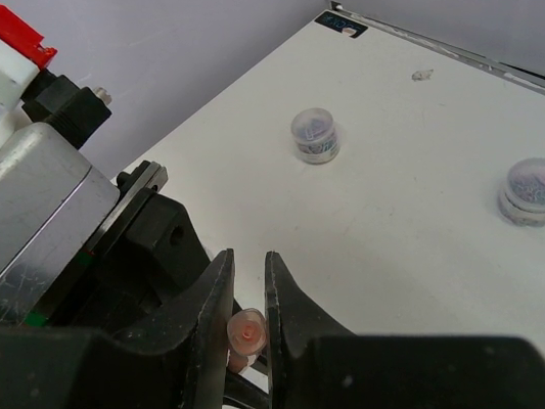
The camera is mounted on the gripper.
I want to know how far the pen at (x=247, y=331) is from the point at (x=527, y=313).
A) 35.7 cm
B) 72.1 cm
Answer: A)
Find the distance between the pen at (x=247, y=331) and the camera.
A) 12.9 cm
B) 6.3 cm
Answer: A)
What distance separates the point at (x=86, y=104) from the camera?
A) 14.6 cm
B) 29.8 cm
Answer: A)
How far is it from the point at (x=50, y=11) over to the point at (x=95, y=71)?
A) 10.1 cm
B) 28.4 cm
C) 16.9 cm
D) 6.0 cm
Answer: A)
What's the extra depth of the point at (x=414, y=169) beyond the point at (x=385, y=291)?
A) 14.2 cm
B) 30.7 cm
C) 6.5 cm
D) 3.0 cm
Answer: C)
